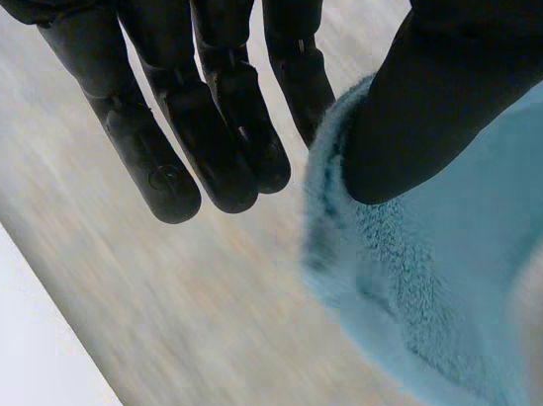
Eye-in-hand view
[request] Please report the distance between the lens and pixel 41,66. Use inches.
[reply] 25.8 in
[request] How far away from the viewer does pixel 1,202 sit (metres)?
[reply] 0.609 m
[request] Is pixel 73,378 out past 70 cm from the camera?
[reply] no
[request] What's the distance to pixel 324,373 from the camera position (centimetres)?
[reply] 51.6 cm
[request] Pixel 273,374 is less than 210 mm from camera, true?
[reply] no
